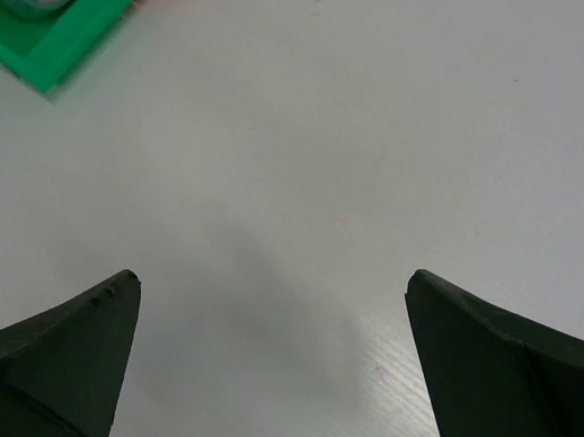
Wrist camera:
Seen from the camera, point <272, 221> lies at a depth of 13.4 inches.
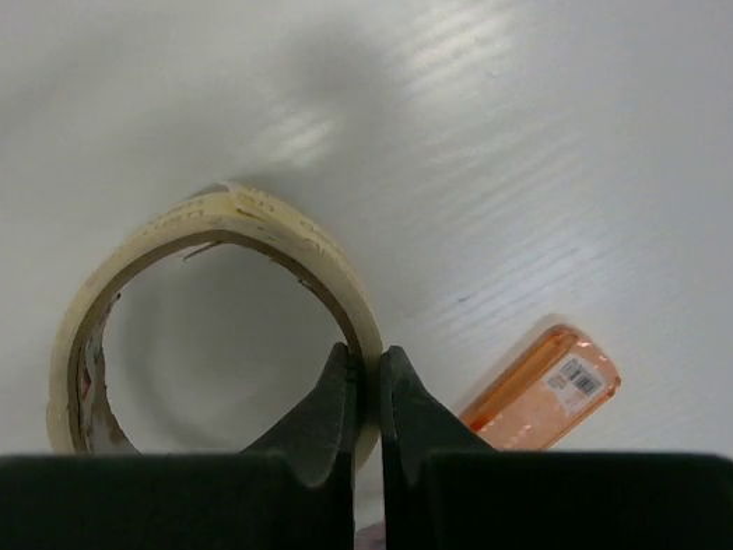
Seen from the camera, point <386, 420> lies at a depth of 3.6 inches.
